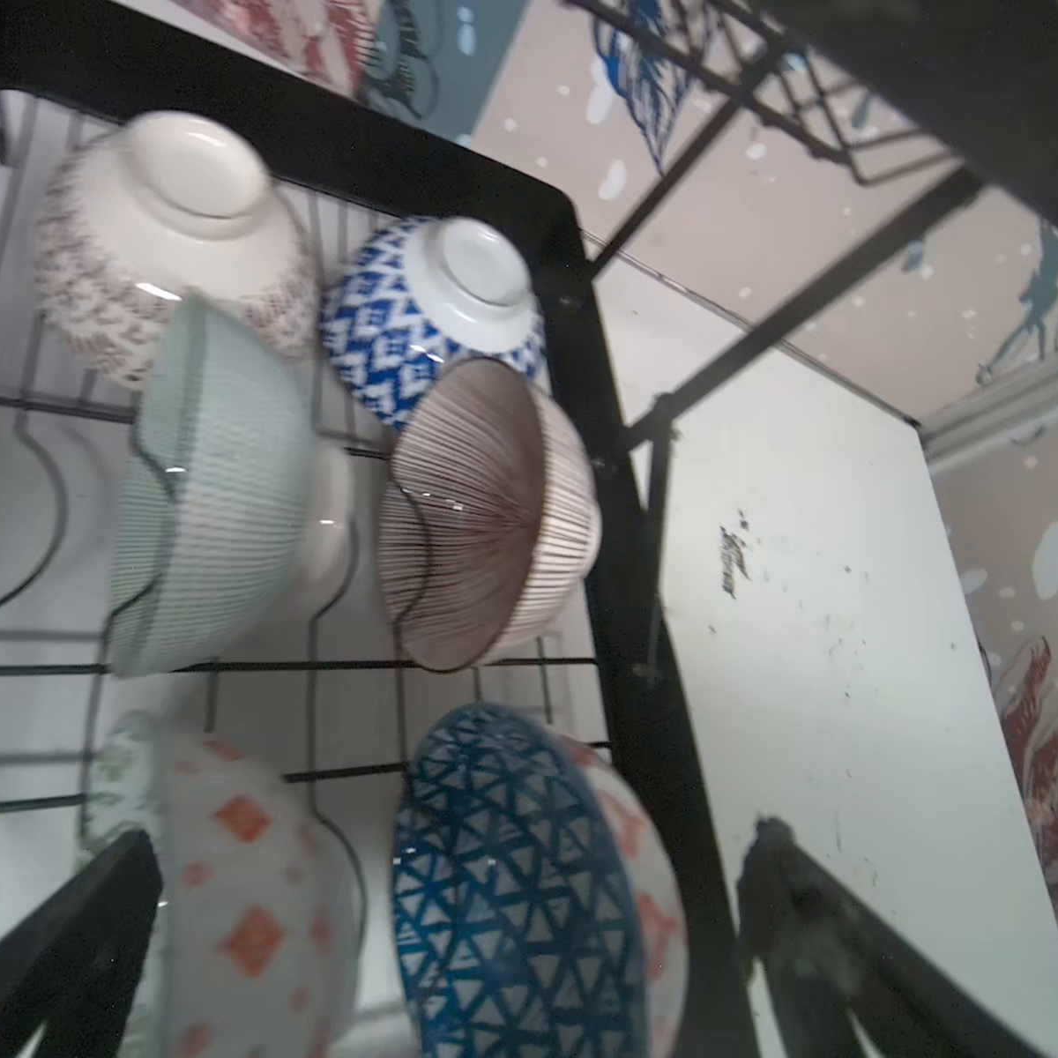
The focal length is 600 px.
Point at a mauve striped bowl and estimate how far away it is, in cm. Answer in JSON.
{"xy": [488, 504], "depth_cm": 27.2}
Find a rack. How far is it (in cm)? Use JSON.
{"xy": [95, 60], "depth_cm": 25.5}
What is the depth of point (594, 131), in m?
0.442
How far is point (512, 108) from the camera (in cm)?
43.2
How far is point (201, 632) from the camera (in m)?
0.159
